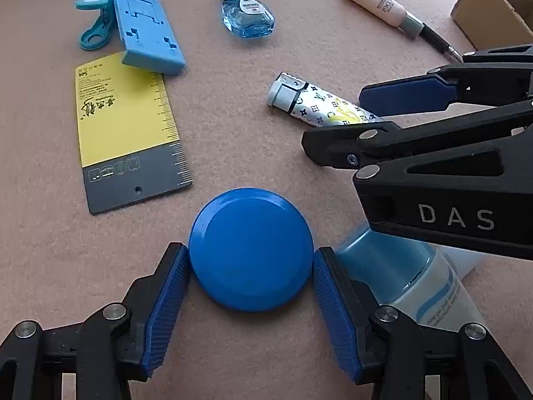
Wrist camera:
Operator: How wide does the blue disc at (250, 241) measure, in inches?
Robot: The blue disc at (250, 241): about 1.8in.
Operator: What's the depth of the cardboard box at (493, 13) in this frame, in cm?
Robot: That's 19.7cm.
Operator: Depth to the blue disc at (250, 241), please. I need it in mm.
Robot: 112mm or so.
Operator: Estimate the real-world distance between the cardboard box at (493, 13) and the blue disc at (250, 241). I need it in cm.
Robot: Estimated: 29.4cm.
